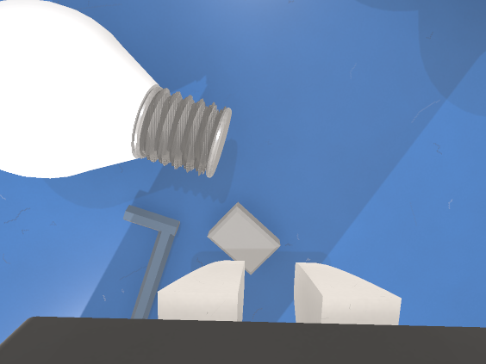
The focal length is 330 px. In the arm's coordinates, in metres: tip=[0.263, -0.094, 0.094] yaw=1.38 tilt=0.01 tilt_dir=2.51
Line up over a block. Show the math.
Block: at (244, 237)
Going straight down, the gripper lands at: (266, 240)
Gap right in the picture ≈ -0.009 m
Gap up in the picture ≈ 0.001 m
Picture right, in the arm's axes = (cos(yaw), sin(yaw)) = (cos(1.38), sin(1.38)) = (0.190, 0.982)
Picture up, in the arm's axes = (-sin(yaw), cos(yaw)) = (-0.982, 0.190)
Move = gap right · picture right + gap up · picture up = -0.009 · (0.190, 0.982) + 0.001 · (-0.982, 0.190) = (-0.003, -0.009) m
Goal = tip + move = (0.263, -0.094) + (-0.003, -0.009) = (0.260, -0.103) m
Distance to move = √((-0.003)² + (-0.009)²) = 0.009 m
Lined up before the move (within 0.02 m)? 0.009 < 0.02, so yes
